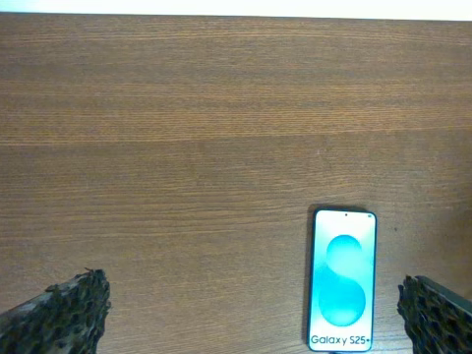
Query: Is the phone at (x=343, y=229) less than 0.2 m from where the fingers end? Return a boolean.
Result: false
